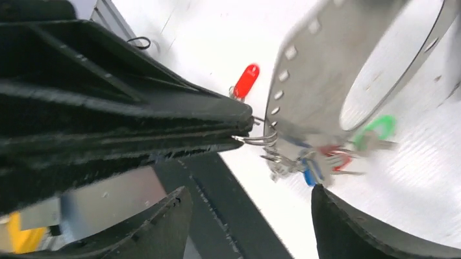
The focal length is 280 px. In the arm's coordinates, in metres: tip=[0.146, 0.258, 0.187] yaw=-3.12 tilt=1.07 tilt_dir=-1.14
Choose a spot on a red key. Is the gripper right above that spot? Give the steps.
Red key: pixel (244, 84)
Spot straight below the gripper: (351, 182)
Error right in the picture ≈ -0.135 m
Error up in the picture ≈ 0.127 m
Picture right, in the arm's axes = (cos(yaw), sin(yaw)) = (cos(-3.12), sin(-3.12)) = (-1.000, -0.022)
Picture up, in the arm's axes = (-sin(yaw), cos(yaw)) = (0.022, -1.000)
Move = error right × picture right + error up × picture up = -0.135 × (-1.000, -0.022) + 0.127 × (0.022, -1.000) = (0.138, -0.124) m
New position = tip + move = (0.146, 0.258) + (0.138, -0.124) = (0.284, 0.134) m
Distance to move = √(0.138² + (-0.124)²) = 0.186 m
Lined up (within 0.02 m)? 0.186 ≥ 0.02, so no
